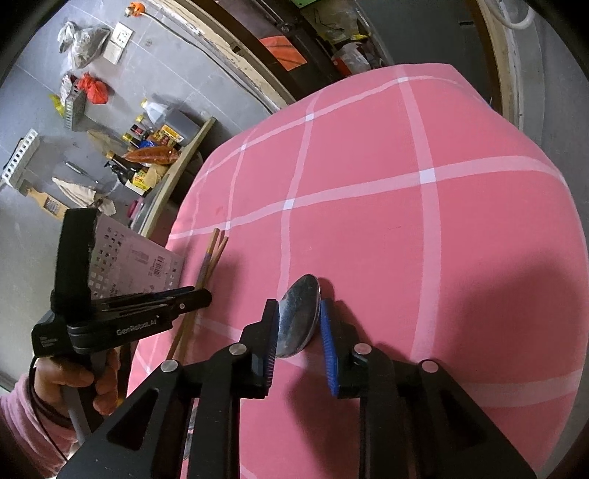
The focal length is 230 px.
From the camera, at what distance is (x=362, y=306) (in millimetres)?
107

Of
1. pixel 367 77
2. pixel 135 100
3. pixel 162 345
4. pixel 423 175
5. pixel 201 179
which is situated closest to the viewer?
pixel 423 175

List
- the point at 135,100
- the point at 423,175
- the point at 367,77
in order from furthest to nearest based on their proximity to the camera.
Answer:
the point at 135,100 > the point at 367,77 > the point at 423,175

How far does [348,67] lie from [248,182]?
139.4 cm

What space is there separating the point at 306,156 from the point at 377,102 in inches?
3.10

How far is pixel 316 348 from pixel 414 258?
6.9cm

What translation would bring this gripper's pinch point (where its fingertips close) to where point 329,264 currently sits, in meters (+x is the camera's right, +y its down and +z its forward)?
(0.019, -0.028, 0.003)

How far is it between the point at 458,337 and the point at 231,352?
0.091 meters

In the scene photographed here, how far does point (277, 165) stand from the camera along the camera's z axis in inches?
8.19

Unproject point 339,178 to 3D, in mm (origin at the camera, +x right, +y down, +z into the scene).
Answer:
(31, -49, 150)

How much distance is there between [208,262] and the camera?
0.234 m

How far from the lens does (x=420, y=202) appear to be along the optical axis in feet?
0.345

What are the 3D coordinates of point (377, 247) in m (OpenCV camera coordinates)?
(0.043, -0.001, 0.115)

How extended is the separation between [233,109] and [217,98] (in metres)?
0.070

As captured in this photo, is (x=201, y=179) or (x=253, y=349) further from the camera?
(x=201, y=179)

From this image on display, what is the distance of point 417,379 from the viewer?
6.2cm

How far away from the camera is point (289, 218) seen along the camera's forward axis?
17.1 centimetres

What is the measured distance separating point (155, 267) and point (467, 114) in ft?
1.142

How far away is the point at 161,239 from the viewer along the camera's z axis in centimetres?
64.9

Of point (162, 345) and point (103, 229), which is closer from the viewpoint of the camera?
point (103, 229)

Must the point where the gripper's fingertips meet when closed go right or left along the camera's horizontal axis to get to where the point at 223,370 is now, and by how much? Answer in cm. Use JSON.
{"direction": "left", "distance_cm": 2.5}

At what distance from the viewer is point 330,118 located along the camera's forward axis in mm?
181

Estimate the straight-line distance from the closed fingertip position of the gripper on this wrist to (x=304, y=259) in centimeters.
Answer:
3.5

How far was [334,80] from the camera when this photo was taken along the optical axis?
43.13 inches

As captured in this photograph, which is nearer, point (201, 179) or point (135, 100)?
point (201, 179)

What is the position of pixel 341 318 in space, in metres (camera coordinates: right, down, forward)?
(0.024, 0.036, 0.113)

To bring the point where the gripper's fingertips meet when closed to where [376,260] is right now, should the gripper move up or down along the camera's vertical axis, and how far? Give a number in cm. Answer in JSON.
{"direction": "up", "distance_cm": 3.0}
